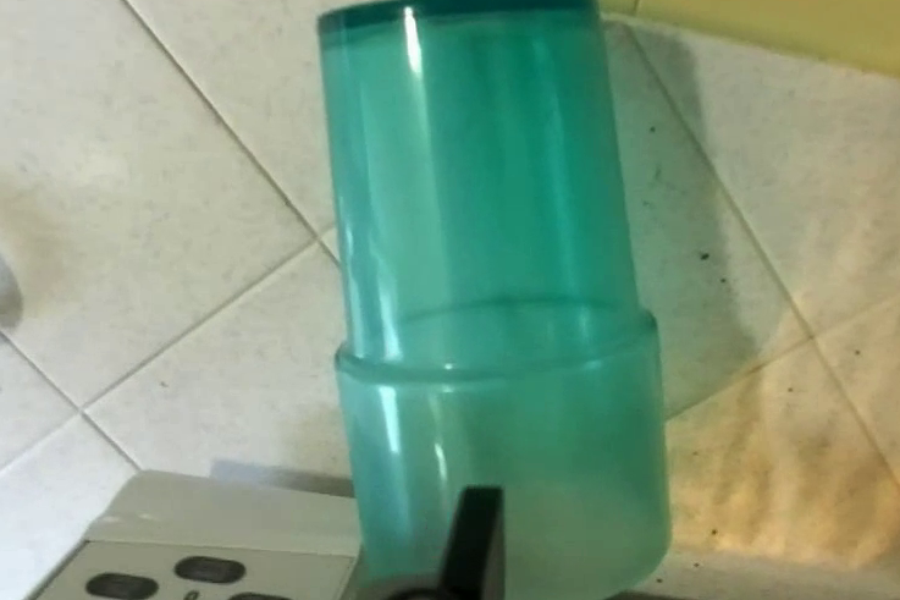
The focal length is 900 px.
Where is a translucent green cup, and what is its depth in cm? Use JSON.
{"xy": [491, 226], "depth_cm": 20.0}
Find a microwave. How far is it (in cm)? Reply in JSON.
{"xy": [221, 512], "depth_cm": 27.5}
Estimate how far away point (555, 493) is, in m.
0.215
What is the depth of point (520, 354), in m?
0.206
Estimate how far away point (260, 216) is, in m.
0.268
